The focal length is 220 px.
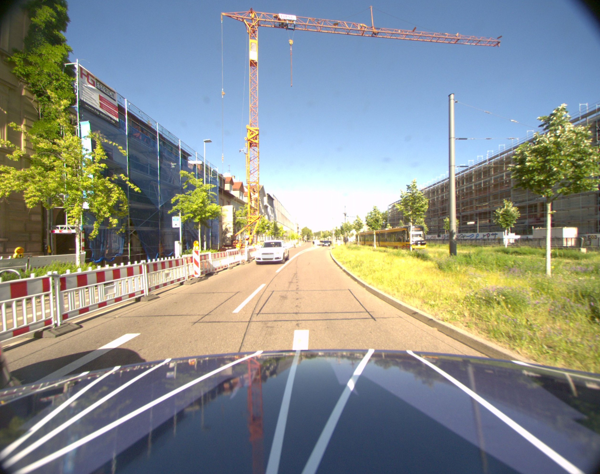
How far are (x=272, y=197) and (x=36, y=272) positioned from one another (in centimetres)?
6129

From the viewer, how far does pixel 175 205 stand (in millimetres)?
16940

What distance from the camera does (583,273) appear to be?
7.62m

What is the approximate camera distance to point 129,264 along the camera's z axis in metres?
14.4

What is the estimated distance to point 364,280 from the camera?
7.51 m

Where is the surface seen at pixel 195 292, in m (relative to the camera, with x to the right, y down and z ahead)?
(-3.59, 1.92, 7.37)

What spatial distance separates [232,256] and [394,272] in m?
9.32

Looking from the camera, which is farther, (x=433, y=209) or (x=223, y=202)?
(x=433, y=209)

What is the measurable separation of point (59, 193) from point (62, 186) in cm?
29

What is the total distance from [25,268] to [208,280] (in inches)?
239

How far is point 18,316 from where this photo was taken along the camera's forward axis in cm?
540

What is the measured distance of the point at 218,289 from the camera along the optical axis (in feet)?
25.7

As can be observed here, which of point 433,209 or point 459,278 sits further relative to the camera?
point 433,209

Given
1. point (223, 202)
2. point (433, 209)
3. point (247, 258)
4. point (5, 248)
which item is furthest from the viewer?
point (433, 209)

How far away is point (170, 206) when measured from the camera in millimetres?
17690

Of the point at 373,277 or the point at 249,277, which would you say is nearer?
the point at 373,277

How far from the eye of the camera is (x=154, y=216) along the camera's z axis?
1521 cm

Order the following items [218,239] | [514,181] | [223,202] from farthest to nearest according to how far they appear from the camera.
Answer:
[223,202]
[218,239]
[514,181]

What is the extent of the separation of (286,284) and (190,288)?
12.0ft

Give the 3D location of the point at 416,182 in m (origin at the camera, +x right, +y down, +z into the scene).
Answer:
(9.08, -4.24, 17.00)

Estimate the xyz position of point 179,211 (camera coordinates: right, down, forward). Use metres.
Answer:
(-9.80, -2.07, 17.54)

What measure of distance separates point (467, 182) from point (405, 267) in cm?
6993

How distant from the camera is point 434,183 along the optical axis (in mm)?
74323
